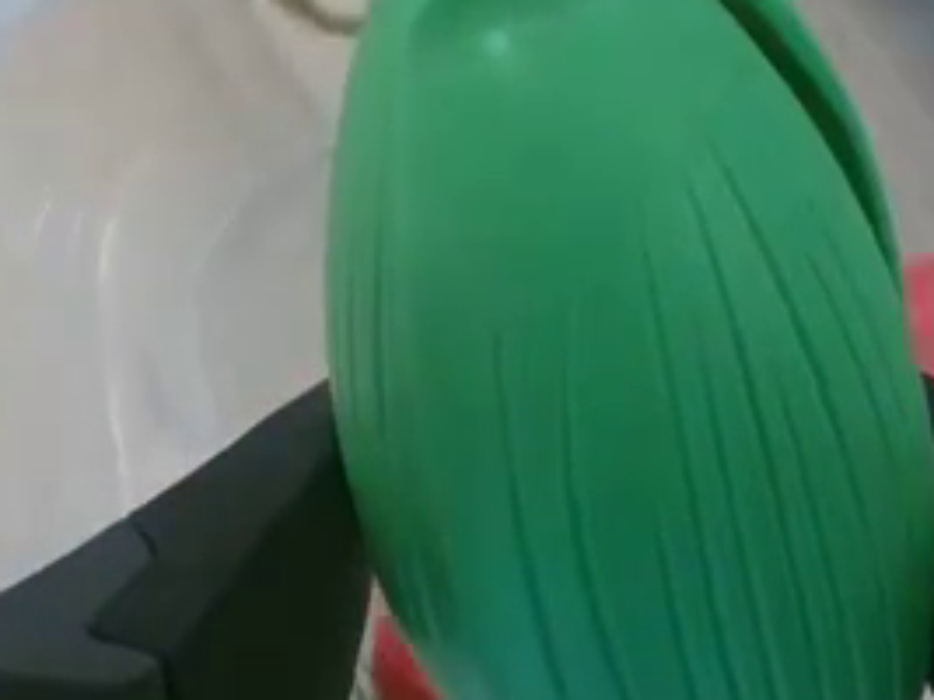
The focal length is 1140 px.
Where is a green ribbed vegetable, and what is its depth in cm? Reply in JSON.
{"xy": [624, 313], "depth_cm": 7.1}
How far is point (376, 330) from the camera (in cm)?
7.8
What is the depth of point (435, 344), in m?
0.074
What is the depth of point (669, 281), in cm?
7.1
